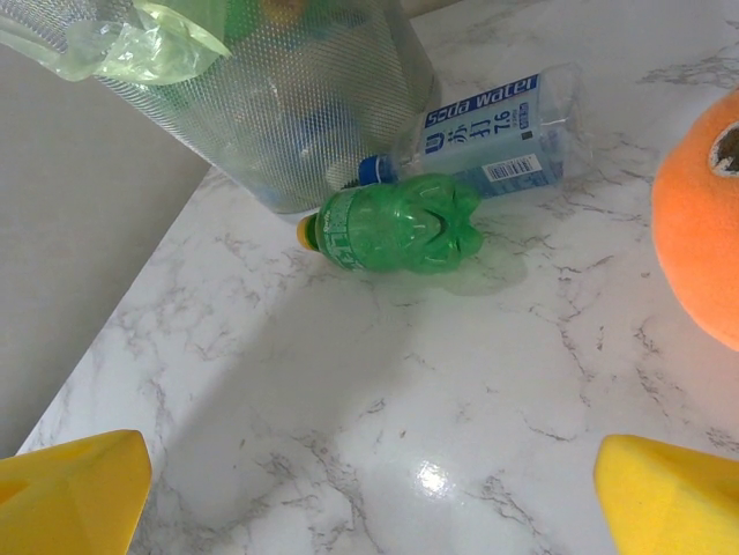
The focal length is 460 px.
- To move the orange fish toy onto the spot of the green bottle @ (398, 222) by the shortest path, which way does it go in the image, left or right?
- left
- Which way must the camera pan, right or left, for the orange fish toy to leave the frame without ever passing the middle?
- left
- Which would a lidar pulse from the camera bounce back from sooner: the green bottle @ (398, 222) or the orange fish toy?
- the orange fish toy
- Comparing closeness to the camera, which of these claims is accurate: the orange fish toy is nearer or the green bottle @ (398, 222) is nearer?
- the orange fish toy is nearer
